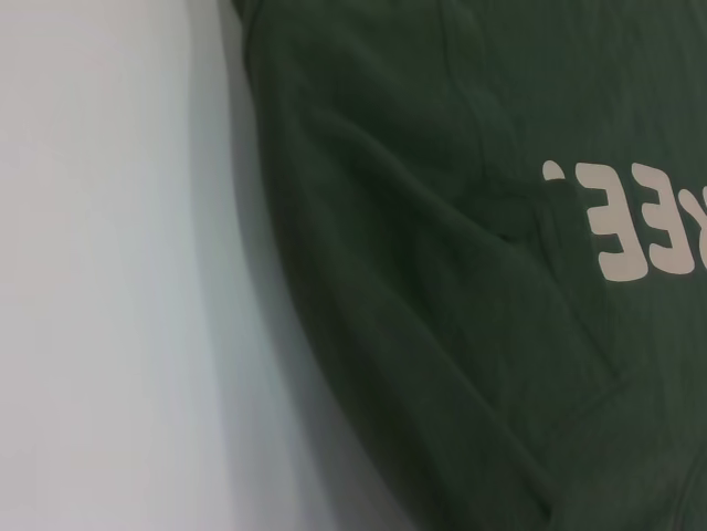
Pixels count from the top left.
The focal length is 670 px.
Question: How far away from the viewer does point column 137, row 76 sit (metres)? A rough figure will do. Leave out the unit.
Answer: 0.19

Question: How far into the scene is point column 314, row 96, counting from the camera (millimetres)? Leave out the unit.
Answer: 207

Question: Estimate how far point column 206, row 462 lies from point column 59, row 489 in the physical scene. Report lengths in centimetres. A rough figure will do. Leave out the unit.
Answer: 3

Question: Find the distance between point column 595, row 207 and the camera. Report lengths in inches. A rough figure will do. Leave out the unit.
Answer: 11

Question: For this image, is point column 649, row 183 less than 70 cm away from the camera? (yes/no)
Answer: yes

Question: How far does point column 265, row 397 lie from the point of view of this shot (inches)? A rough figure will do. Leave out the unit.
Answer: 7

